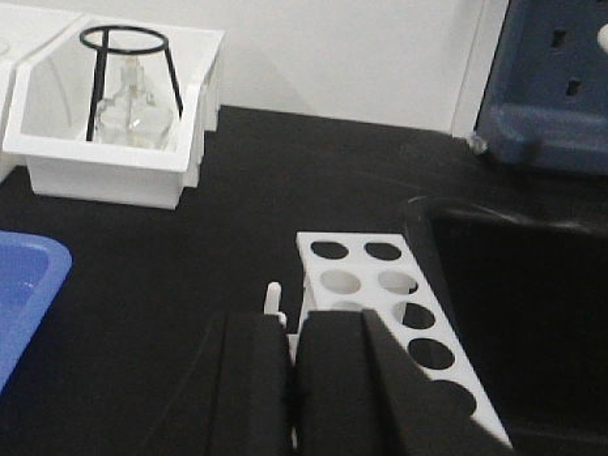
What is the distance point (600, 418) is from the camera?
0.754 meters

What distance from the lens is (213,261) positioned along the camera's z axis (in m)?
0.526

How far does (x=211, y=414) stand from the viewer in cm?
8.9

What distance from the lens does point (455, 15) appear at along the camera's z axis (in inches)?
29.36

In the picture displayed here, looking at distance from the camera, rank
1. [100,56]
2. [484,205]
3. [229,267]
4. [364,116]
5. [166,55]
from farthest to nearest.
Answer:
[364,116] > [484,205] > [166,55] > [100,56] > [229,267]

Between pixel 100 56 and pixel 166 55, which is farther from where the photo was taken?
pixel 166 55

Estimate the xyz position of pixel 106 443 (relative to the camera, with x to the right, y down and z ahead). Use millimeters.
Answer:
(-111, 121, 372)

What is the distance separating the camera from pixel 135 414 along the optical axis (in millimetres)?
391

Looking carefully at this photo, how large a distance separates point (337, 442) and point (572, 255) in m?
0.626

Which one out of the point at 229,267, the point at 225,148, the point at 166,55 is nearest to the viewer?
the point at 229,267

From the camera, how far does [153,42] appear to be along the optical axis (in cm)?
62.2

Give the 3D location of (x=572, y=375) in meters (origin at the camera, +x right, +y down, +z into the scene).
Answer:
(0.294, 0.162, 0.733)

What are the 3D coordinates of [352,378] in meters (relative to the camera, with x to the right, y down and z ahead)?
(0.007, 0.023, 0.100)

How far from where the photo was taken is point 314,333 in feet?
0.361

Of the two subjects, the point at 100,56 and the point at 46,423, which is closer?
the point at 46,423

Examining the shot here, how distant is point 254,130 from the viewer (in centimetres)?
75.8

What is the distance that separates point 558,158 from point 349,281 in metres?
0.436

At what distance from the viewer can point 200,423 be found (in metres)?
0.087

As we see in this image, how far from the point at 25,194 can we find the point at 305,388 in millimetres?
543

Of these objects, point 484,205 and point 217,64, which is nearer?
point 484,205

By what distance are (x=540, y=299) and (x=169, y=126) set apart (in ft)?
1.381

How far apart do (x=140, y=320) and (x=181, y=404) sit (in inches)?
15.03

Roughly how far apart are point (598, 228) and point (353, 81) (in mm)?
324
